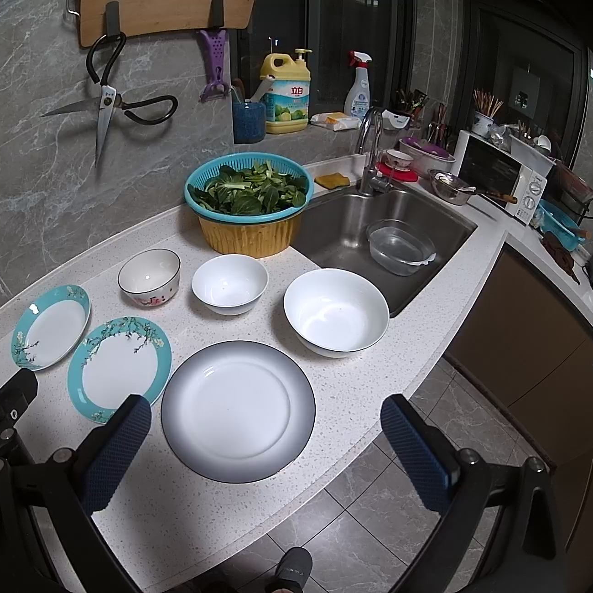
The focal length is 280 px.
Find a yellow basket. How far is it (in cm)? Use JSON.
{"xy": [264, 239], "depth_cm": 49.9}
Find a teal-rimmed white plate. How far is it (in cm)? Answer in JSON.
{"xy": [125, 357], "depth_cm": 38.5}
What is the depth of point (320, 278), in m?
0.436
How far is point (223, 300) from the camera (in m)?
0.458
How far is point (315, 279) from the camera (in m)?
0.434
